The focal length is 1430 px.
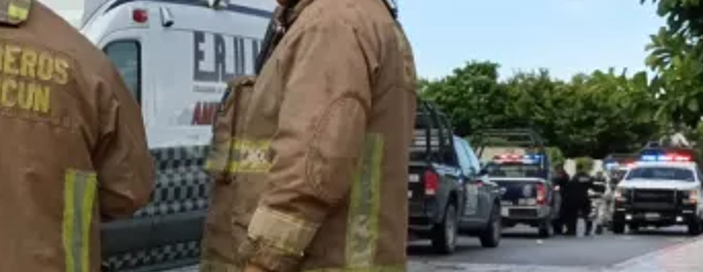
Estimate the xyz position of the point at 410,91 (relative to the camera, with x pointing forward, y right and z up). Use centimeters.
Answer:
(356, 14, 11)

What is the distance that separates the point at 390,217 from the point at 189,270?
35.2 feet

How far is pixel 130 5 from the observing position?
9.84 metres

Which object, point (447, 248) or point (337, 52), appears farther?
point (447, 248)

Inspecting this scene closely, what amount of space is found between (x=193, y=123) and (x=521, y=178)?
15.6 meters

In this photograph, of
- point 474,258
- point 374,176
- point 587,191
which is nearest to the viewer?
point 374,176

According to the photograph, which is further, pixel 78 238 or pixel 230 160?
pixel 230 160

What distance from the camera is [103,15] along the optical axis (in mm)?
9694

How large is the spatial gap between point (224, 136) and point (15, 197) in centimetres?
88

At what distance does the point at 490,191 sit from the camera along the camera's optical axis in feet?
68.4

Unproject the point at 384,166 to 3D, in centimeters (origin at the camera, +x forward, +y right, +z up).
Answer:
(345, 8, -7)

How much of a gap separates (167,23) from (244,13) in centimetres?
140

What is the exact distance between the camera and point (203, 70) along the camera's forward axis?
10568mm

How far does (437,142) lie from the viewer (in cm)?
1888

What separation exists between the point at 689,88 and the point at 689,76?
8 centimetres

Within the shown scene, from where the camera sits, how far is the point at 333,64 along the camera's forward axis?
3.25 meters

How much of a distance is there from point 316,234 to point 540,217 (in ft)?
72.8

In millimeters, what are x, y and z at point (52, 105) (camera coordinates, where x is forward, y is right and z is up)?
(2790, -590, 60)

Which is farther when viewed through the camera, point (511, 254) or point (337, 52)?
point (511, 254)

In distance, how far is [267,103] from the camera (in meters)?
3.39

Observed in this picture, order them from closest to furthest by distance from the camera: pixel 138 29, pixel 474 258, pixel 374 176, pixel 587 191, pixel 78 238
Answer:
pixel 78 238 → pixel 374 176 → pixel 138 29 → pixel 474 258 → pixel 587 191

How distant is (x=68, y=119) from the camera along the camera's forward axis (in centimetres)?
282

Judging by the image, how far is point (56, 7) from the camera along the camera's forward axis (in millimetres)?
9886
